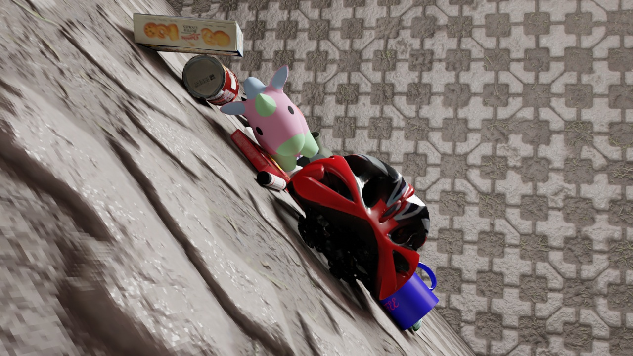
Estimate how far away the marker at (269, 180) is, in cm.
70.4
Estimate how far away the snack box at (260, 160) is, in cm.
77.8
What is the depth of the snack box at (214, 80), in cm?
76.8
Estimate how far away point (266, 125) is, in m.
0.70
